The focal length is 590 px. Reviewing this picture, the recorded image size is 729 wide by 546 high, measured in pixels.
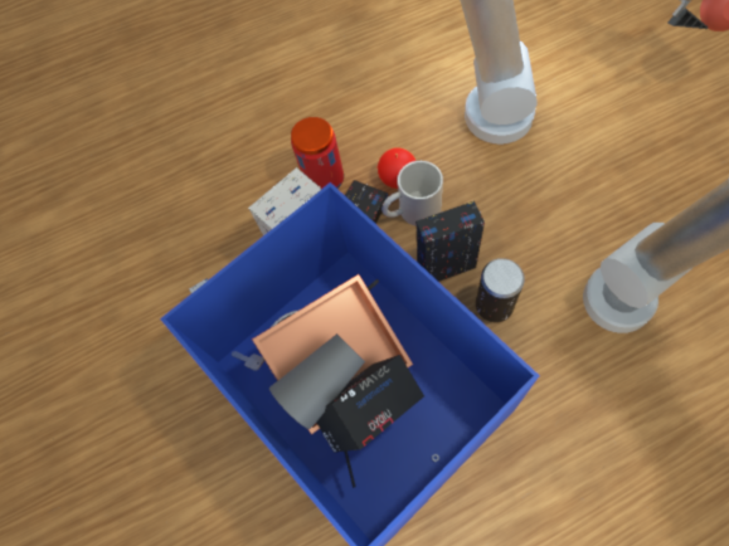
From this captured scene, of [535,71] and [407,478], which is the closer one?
[407,478]

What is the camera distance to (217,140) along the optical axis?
1.19 m

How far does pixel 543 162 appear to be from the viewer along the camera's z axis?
1.10m

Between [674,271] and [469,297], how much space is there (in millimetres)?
343

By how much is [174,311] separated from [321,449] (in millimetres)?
315

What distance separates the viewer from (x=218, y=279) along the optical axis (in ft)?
2.72

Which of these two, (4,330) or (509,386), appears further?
(4,330)

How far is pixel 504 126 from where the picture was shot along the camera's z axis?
110.2 centimetres

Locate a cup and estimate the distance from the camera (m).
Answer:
[316, 380], 0.750 m

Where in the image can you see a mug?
[417,185]

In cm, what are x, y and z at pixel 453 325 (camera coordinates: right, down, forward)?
(13.0, 7.6, 85.0)

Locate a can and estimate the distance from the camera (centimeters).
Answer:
(499, 289), 87.8 centimeters

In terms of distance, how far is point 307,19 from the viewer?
1.30m

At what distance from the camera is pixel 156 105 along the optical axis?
1.24 metres

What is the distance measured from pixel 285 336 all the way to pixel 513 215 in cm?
48.0

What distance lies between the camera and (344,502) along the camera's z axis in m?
0.89

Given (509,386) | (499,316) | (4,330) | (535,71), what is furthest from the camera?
(535,71)

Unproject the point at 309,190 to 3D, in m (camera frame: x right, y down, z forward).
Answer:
(-0.084, -0.127, 0.922)

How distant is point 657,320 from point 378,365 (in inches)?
19.33

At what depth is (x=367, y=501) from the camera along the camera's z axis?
2.914ft

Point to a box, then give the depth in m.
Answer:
(450, 240), 0.891 m
